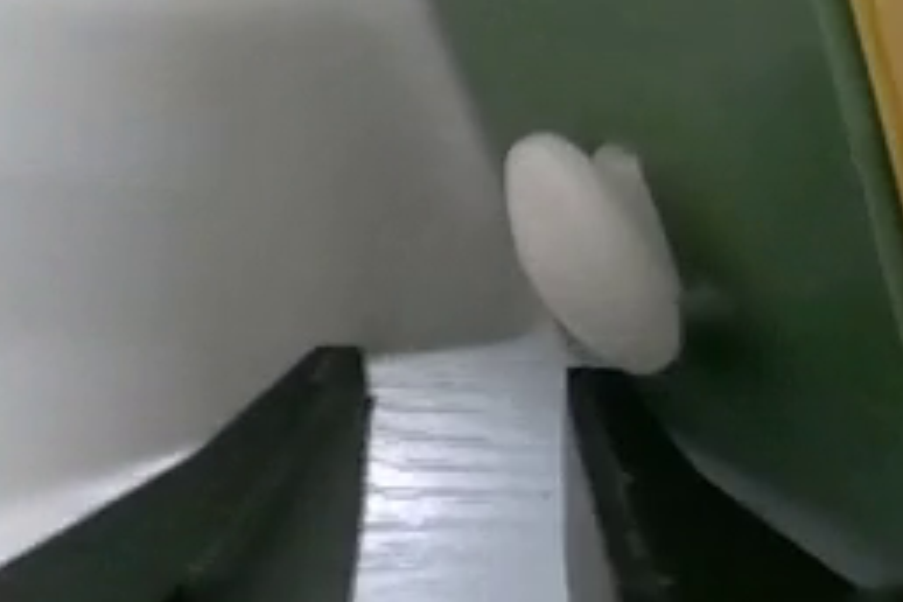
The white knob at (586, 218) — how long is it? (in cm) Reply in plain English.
From one end to the other, the white knob at (586, 218) is roughly 2.1 centimetres.
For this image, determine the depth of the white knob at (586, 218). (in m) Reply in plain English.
The distance from the camera to the white knob at (586, 218) is 0.109 metres.
